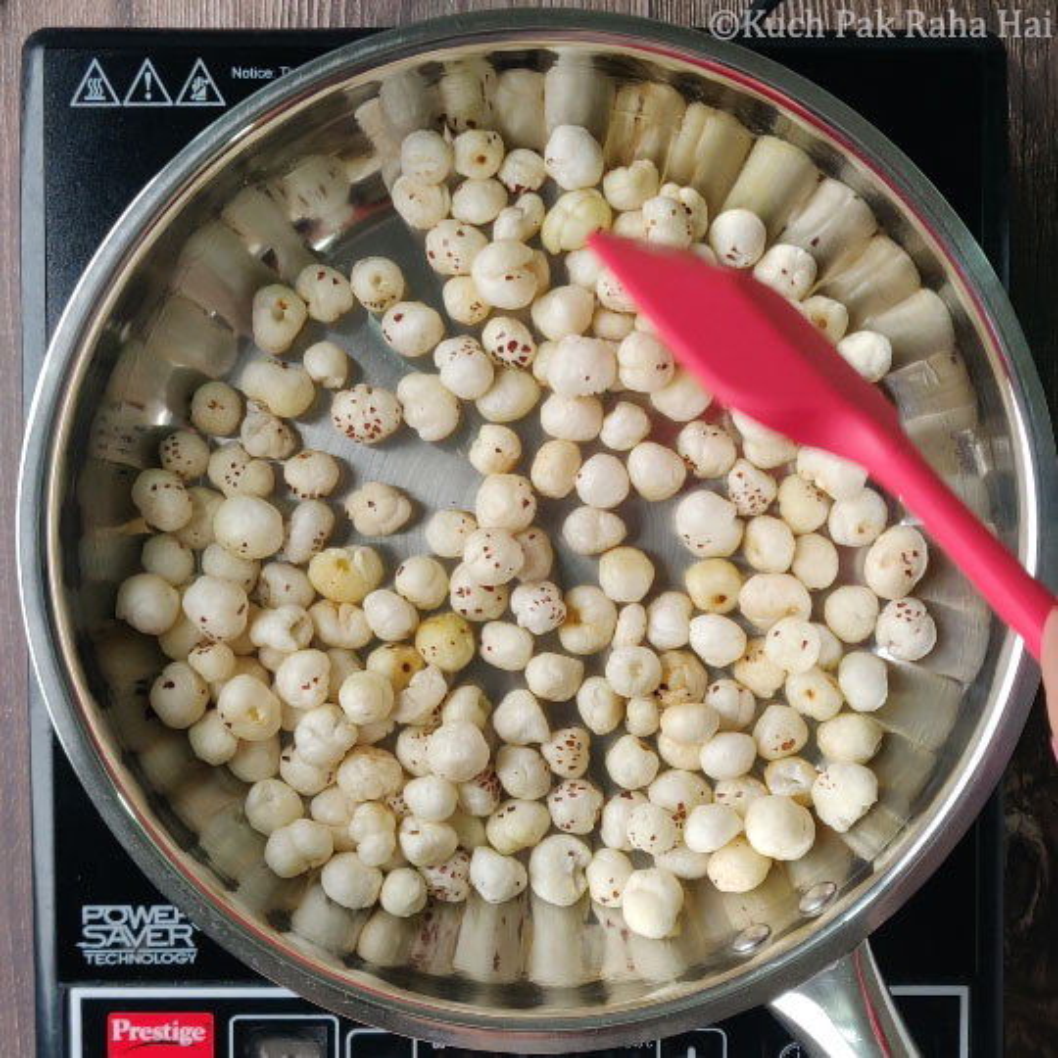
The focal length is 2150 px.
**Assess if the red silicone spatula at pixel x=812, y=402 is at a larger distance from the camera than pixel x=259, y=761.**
nope

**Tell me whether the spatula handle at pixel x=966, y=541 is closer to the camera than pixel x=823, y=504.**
yep

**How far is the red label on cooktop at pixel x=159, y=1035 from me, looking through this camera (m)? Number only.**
0.62

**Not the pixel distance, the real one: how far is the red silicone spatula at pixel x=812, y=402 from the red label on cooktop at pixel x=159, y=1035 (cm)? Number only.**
26

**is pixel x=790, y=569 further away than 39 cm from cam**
yep

